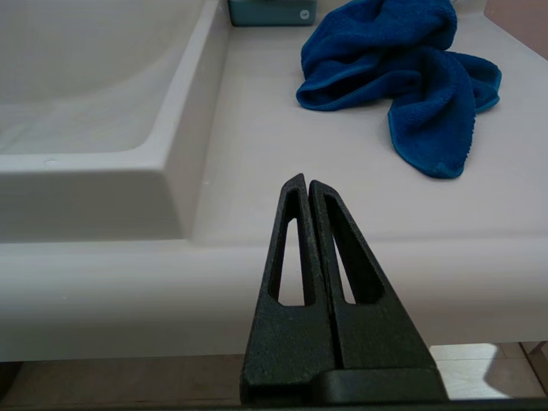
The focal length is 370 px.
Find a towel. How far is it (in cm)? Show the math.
Position in the image: (403, 70)
Endpoints: (321, 21), (484, 111)
Apparent size = sqrt((484 - 321)^2 + (111 - 21)^2) = 186 px
Real size: about 17.5 cm
Distance from the camera = focal length * real size / apparent size = 370 * 17.5 / 186 = 34.8 cm
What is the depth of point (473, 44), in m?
0.463
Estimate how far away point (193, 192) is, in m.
0.251
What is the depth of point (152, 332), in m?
0.216
